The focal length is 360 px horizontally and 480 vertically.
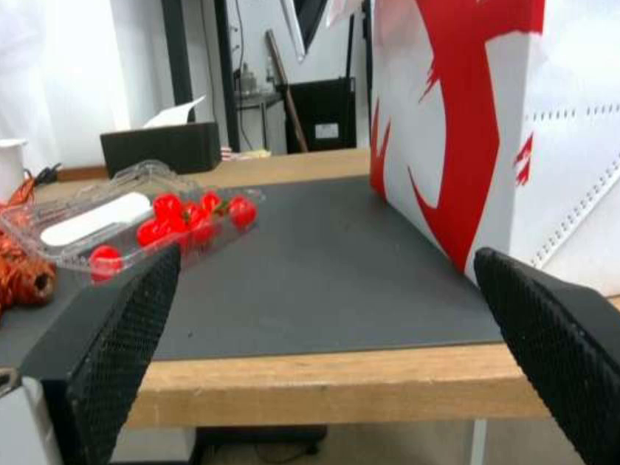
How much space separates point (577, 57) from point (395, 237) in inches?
7.54

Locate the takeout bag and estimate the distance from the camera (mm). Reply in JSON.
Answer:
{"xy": [502, 106], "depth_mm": 225}

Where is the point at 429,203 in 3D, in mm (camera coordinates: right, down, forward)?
(106, -19, 321)

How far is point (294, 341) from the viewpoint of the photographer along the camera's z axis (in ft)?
0.803

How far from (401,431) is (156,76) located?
109.8 centimetres

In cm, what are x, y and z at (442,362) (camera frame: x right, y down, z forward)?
(7.9, 5.9, 21.5)

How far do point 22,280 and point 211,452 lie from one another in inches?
38.04

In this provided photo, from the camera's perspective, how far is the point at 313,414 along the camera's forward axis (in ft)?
0.705

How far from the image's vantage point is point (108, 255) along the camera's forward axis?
327 millimetres

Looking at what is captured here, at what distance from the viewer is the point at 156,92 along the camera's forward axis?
0.951 metres

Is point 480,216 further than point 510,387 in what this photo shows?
Yes

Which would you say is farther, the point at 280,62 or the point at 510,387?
the point at 280,62

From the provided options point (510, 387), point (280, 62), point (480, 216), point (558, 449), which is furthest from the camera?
point (280, 62)

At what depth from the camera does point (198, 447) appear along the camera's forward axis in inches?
44.33

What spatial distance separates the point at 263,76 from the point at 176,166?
2090 millimetres

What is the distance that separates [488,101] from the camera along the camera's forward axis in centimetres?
23.4

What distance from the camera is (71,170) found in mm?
833

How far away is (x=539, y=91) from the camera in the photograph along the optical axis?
0.211 metres
